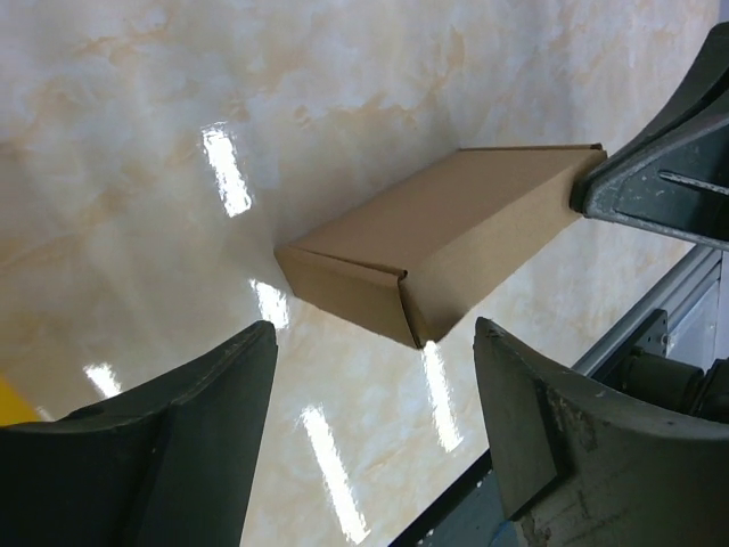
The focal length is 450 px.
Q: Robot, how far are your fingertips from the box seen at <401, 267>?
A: I'd put it at 1.0 in.
